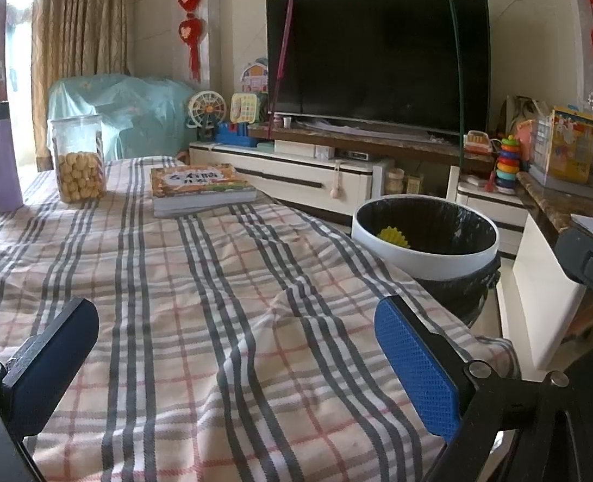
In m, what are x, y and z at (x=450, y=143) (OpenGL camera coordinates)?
(0.772, 0.444, -1.468)

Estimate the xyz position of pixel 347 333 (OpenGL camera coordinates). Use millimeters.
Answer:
(42, -74, -260)

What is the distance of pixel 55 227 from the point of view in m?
0.389

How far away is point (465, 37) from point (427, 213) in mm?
1245

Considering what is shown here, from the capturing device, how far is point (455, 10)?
1.145 meters

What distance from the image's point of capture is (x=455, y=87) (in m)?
1.303

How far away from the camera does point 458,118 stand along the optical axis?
135.3 cm

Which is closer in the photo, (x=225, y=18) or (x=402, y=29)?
(x=402, y=29)

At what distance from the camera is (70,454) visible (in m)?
0.131

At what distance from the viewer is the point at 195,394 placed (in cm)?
19.7

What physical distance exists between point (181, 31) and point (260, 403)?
2.437 metres

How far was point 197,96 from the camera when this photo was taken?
188.0 cm

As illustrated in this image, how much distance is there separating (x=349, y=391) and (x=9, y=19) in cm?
308.5

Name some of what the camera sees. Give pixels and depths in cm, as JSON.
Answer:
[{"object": "plaid tablecloth", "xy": [227, 298], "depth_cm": 29.3}, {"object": "purple bottle", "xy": [0, 158], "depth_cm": 38.7}, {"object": "book", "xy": [199, 188], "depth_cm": 50.0}]

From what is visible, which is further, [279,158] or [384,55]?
[279,158]

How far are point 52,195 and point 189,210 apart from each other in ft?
1.001

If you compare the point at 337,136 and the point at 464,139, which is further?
the point at 337,136

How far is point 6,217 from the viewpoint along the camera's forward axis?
40.3 cm
